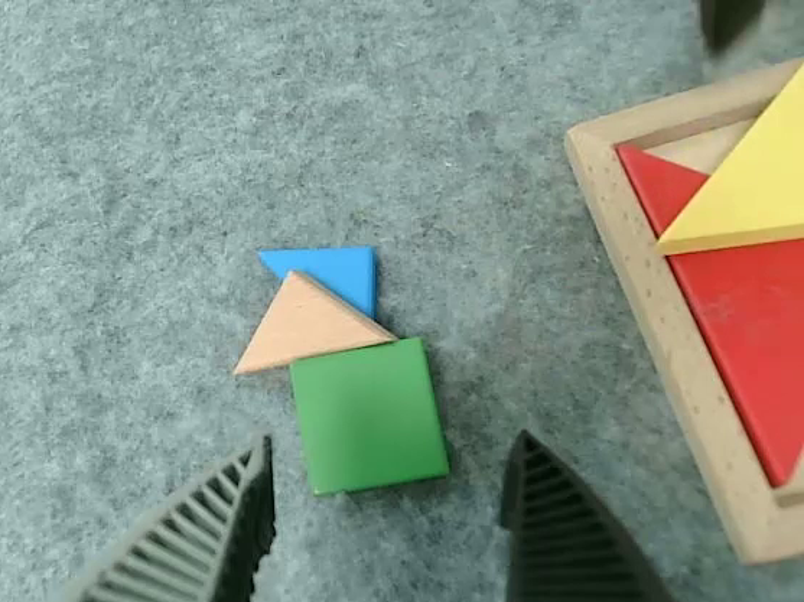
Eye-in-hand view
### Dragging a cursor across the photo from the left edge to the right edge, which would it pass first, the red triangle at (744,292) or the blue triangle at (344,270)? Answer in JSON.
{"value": "the blue triangle"}

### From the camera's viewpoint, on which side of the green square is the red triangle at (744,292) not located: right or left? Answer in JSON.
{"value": "left"}

